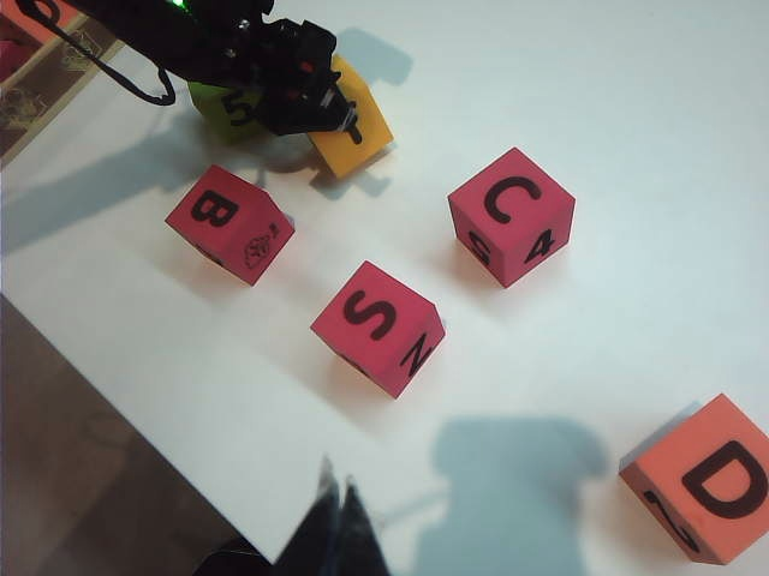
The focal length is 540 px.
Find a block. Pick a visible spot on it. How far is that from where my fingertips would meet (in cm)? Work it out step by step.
Where the fingertips would meet: at (340, 498), depth: about 9.6 cm
Block: at (511, 213), depth: about 30.5 cm
Forward = object depth - fingertip depth = 30.5 - 9.6 = 20.9 cm
Right of the fingertips: about 7.6 cm
Down from the fingertips: about -7.8 cm
Straight-line distance = sqrt(forward^2 + right^2 + down^2) = sqrt(20.9^2 + 7.6^2 + (-7.8)^2) = 23.6 cm
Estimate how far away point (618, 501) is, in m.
0.282
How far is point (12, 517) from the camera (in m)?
1.173
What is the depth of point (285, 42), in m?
0.276
